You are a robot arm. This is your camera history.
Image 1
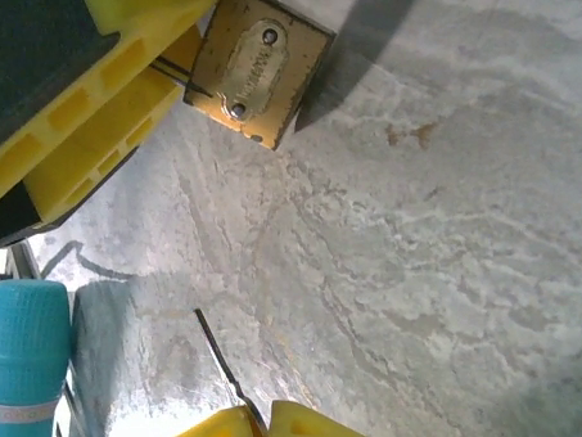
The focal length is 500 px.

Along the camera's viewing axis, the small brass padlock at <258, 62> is 0.112 metres out.
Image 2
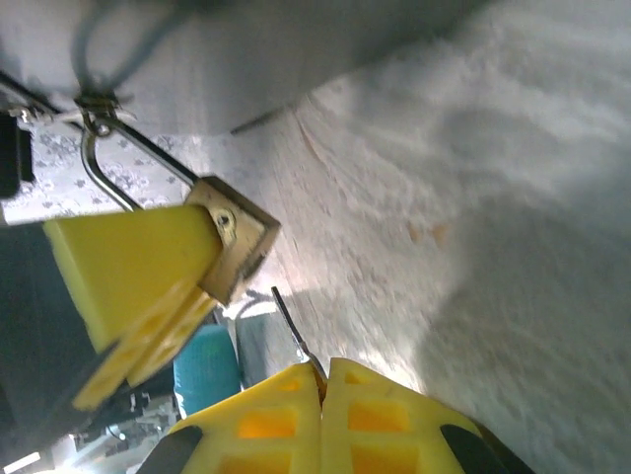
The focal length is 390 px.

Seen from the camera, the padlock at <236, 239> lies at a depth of 0.107 metres.
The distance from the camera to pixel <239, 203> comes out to 0.106 metres.
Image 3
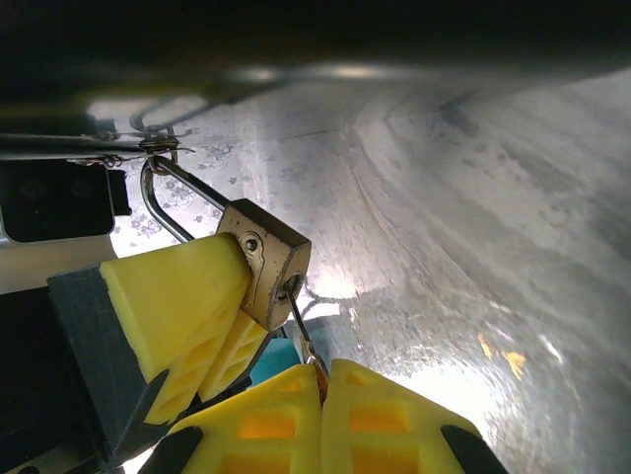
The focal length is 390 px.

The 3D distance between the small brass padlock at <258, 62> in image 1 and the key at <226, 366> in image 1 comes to 0.083 metres.
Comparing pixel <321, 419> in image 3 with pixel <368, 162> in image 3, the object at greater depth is pixel <368, 162> in image 3.
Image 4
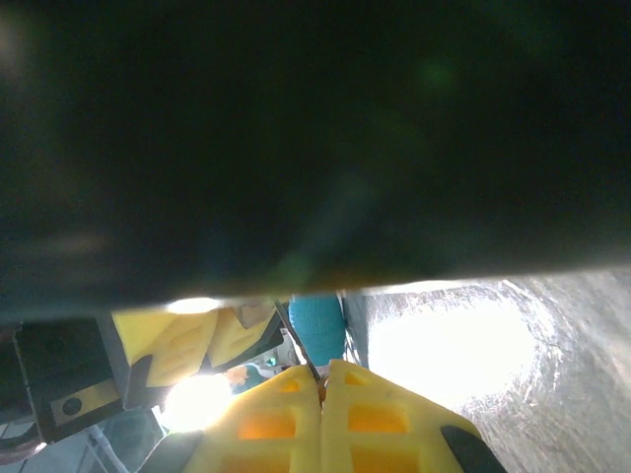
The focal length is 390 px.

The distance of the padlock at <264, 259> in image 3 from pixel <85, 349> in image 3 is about 0.060 metres.
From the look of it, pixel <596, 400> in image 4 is 0.063 metres from the camera.
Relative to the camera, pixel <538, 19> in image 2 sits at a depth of 0.049 metres.
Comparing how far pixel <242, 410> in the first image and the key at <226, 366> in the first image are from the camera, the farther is the key at <226, 366> in the first image.
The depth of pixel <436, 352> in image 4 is 0.131 metres.
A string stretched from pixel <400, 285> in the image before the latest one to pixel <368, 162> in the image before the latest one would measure 0.037 metres.
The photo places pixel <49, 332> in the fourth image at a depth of 0.141 metres.
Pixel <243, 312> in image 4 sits 0.119 metres from the camera.
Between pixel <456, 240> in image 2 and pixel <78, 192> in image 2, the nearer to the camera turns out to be pixel <456, 240> in image 2.
